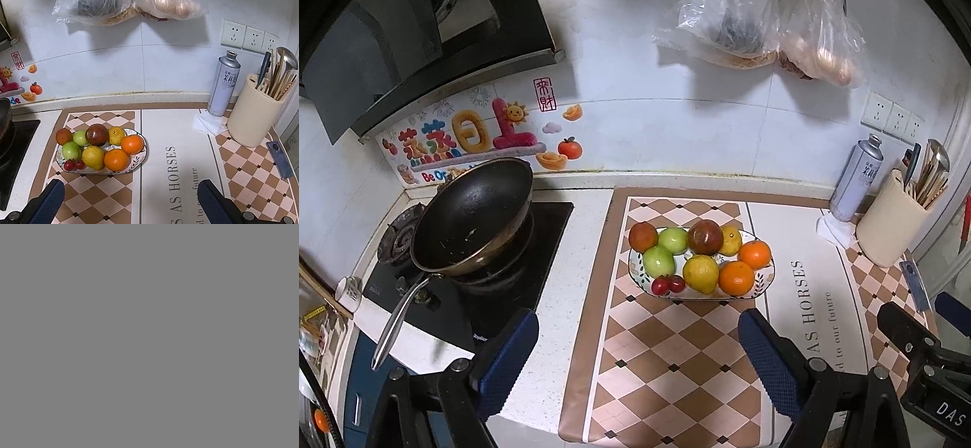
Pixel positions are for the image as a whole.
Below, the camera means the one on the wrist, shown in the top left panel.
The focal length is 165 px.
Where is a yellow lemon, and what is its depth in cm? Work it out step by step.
Position in the image: (93, 157)
Edges: (92, 168), (94, 145)
Span in the image = sqrt((94 - 92)**2 + (168 - 145)**2) = 23 px
Physical span ~ 6.1 cm
Distance from the camera = focal length * physical span / span in the image = 165 * 6.1 / 23 = 43.8 cm
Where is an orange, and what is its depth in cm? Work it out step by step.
Position in the image: (116, 159)
Edges: (108, 151), (124, 168)
Span in the image = sqrt((124 - 108)**2 + (168 - 151)**2) = 23 px
Physical span ~ 6.2 cm
Distance from the camera = focal length * physical span / span in the image = 165 * 6.2 / 23 = 44.5 cm
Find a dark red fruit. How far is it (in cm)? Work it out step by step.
Position in the image: (96, 134)
Edges: (85, 133), (108, 136)
Span in the image = sqrt((108 - 85)**2 + (136 - 133)**2) = 23 px
Physical span ~ 6.6 cm
Distance from the camera = focal length * physical span / span in the image = 165 * 6.6 / 23 = 47.3 cm
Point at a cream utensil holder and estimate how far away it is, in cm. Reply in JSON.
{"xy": [252, 118], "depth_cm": 38.1}
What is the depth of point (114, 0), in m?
0.289
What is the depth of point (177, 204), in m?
0.373
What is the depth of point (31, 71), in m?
0.519
